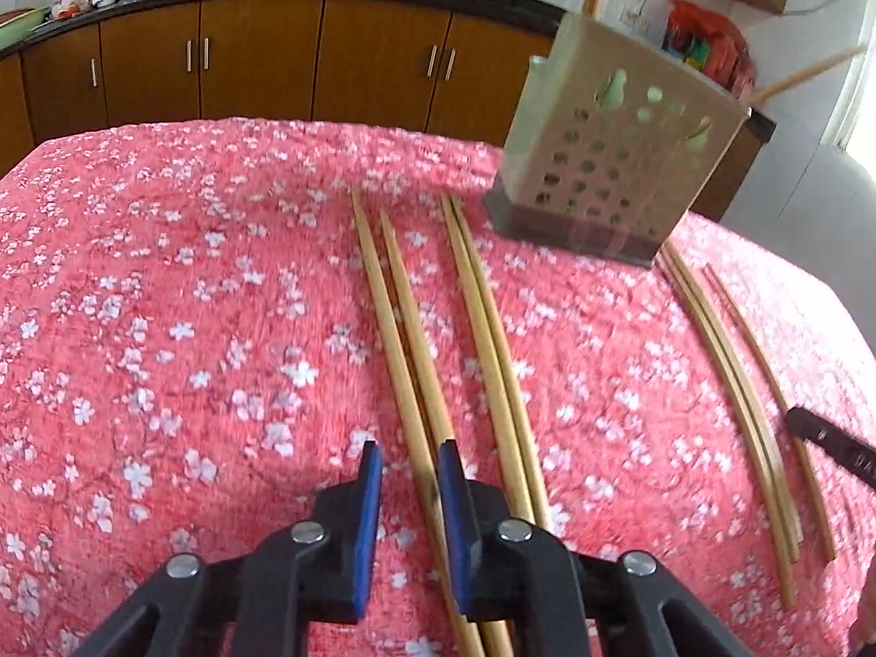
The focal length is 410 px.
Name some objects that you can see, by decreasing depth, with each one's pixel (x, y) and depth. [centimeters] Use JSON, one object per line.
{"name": "wooden chopstick", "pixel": [514, 477], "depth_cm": 13.5}
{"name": "wooden chopstick", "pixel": [537, 490], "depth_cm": 13.4}

